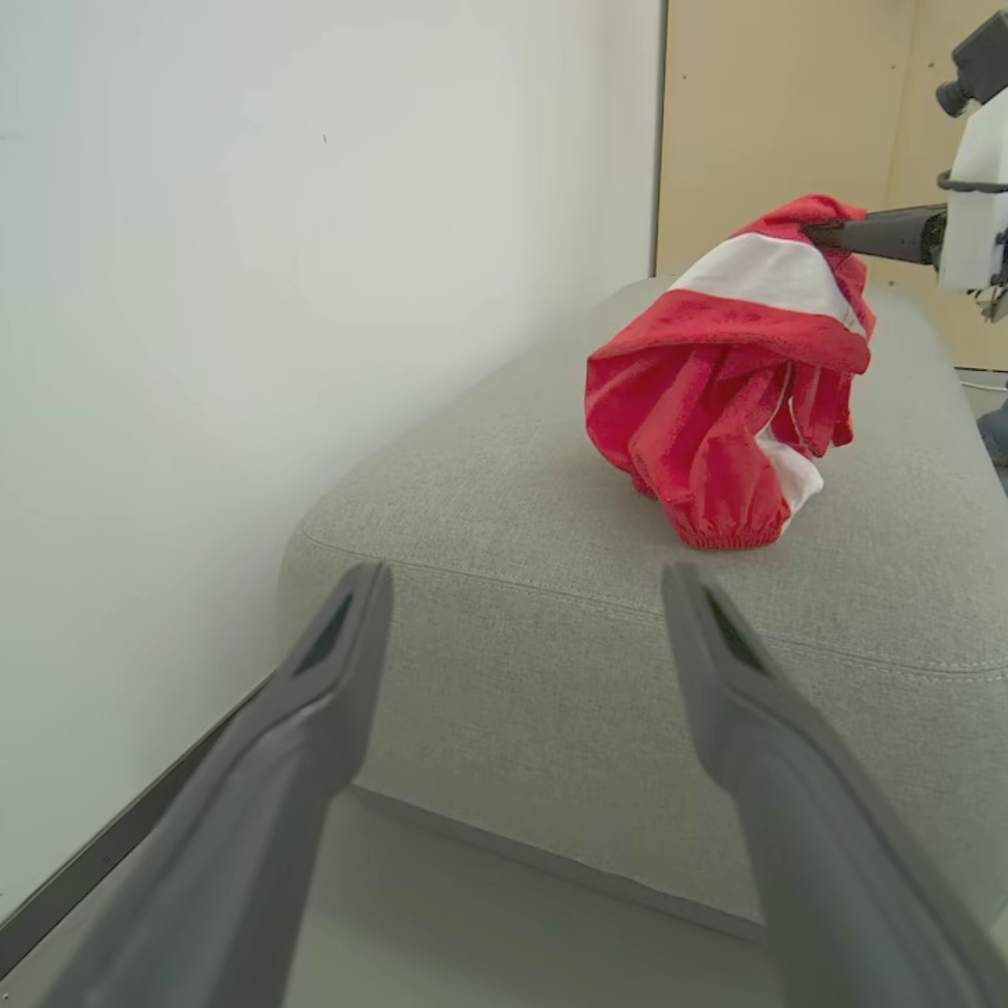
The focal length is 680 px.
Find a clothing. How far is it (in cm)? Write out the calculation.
Position in the image: (718, 380)
Opposite edges: (682, 276), (831, 446)
Apparent size = sqrt((831 - 682)^2 + (446 - 276)^2) = 226 px
True size ≈ 15.5 cm
Depth = focal length * true size / apparent size = 680 * 15.5 / 226 = 46.6 cm
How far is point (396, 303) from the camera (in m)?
0.924
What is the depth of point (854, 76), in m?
1.536
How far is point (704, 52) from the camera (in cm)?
157.7
